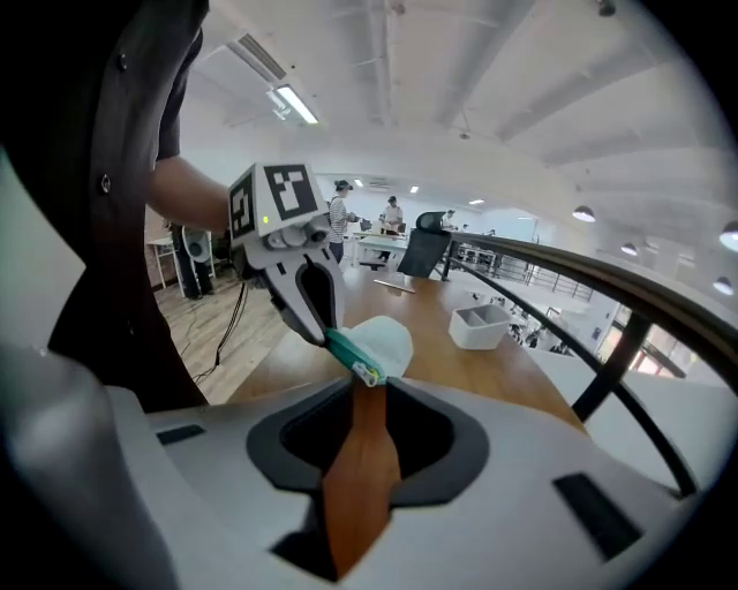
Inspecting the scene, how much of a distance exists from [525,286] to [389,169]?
471.2 cm

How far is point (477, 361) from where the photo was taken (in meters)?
0.32

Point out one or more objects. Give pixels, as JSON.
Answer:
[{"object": "background people", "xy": [392, 213]}]

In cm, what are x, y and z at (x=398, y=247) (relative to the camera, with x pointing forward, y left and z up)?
(200.2, -34.4, 50.7)

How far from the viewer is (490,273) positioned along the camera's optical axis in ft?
14.12

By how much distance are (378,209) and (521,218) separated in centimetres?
412.4

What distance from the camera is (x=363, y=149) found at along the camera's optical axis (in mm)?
3289

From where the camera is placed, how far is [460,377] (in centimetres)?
28.0

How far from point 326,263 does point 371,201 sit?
5.37m

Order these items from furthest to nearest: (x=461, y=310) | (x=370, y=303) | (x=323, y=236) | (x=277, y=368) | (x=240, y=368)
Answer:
(x=240, y=368) > (x=370, y=303) > (x=461, y=310) > (x=277, y=368) > (x=323, y=236)

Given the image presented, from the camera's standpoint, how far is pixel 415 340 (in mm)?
382

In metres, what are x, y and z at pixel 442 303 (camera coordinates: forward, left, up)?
(0.604, -0.266, -0.051)

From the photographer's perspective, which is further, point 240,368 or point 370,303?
point 240,368

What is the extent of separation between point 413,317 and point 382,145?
14.070ft

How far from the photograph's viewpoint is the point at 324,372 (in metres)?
0.27

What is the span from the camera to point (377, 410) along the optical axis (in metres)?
0.21

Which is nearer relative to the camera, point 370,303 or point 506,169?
point 370,303

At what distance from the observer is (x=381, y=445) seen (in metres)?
0.17
